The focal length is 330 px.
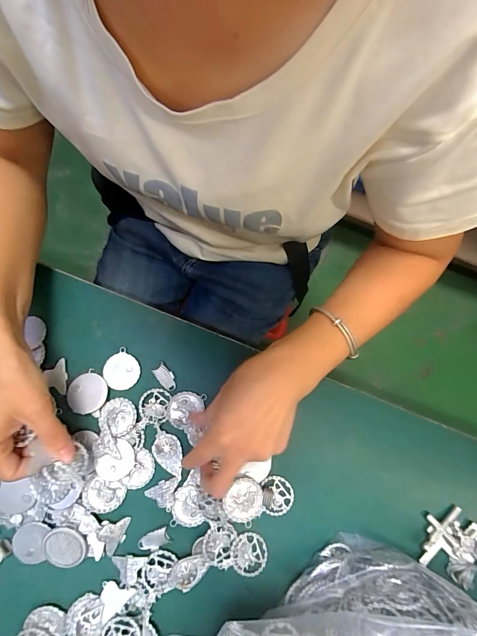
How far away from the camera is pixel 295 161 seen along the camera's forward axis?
234mm

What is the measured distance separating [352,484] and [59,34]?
1.397 ft

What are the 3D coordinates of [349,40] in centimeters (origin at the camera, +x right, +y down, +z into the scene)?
(5.6, -14.1, 16.9)

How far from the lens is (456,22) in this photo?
0.488 feet

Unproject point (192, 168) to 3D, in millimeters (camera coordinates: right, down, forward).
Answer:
(-36, -116, 258)

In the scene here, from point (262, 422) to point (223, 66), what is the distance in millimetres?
239

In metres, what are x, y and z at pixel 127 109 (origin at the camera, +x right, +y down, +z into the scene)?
(-0.079, -0.148, 0.237)

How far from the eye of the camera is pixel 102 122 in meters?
0.25

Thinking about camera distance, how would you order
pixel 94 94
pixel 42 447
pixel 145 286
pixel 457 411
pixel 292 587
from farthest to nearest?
1. pixel 457 411
2. pixel 145 286
3. pixel 292 587
4. pixel 42 447
5. pixel 94 94

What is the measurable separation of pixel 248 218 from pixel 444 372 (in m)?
1.04

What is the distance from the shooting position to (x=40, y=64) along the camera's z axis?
0.22 metres

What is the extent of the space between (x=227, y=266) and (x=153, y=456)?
0.28 m

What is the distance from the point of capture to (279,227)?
0.988 feet

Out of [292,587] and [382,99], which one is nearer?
[382,99]

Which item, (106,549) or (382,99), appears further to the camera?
(106,549)

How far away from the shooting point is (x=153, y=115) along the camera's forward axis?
0.772 ft

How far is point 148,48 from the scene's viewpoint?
19.6cm

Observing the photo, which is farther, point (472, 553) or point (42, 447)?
point (472, 553)

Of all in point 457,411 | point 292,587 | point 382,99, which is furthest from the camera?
point 457,411

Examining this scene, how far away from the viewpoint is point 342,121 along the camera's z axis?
203 mm

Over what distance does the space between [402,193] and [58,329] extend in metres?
0.35

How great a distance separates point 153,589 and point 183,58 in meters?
0.41

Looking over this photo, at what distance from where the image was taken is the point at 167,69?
201 millimetres
